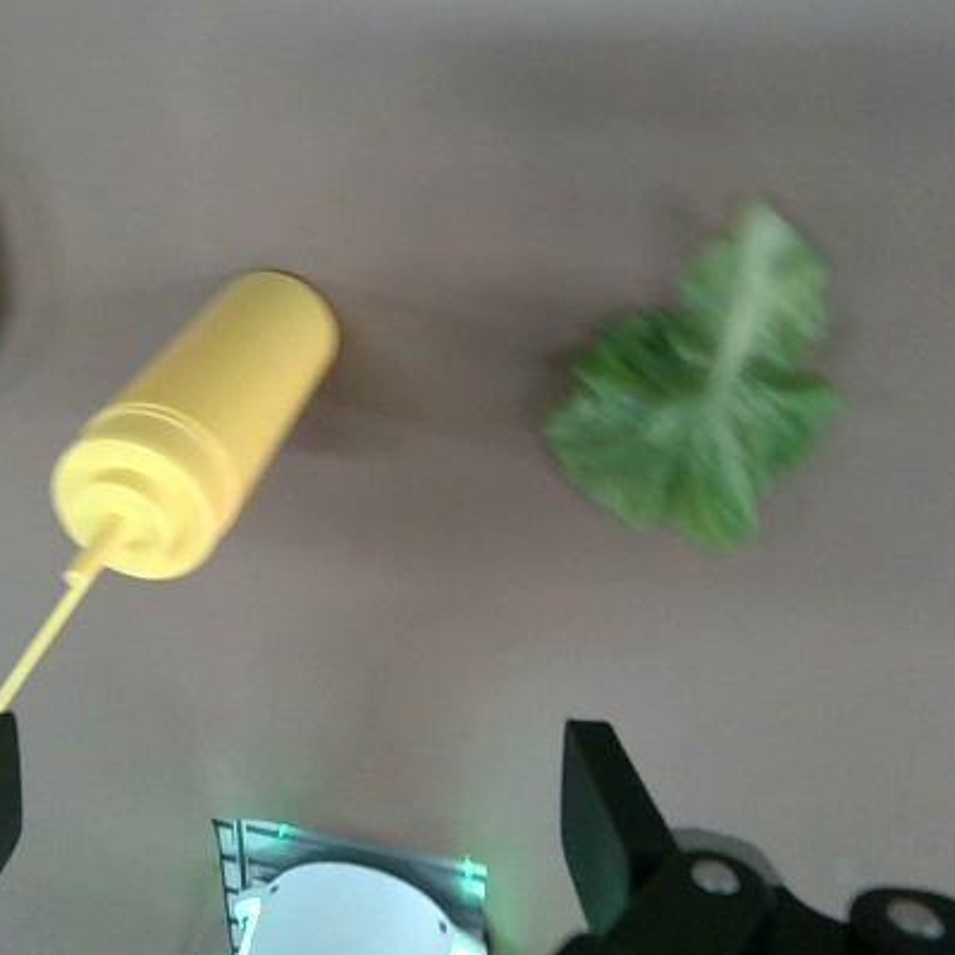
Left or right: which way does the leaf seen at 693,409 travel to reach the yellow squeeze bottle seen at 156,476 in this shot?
Left.
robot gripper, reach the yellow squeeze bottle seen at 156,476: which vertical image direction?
Up.
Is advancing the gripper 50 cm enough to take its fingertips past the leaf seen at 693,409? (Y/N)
Y.
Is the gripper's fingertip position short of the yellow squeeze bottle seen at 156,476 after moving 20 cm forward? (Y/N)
N.
